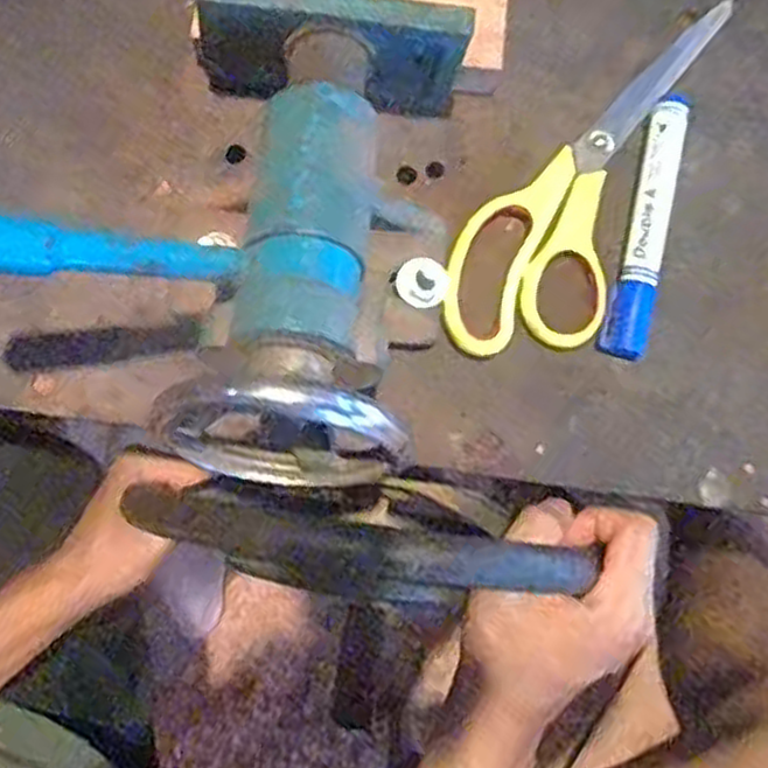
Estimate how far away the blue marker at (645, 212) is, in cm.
43.1
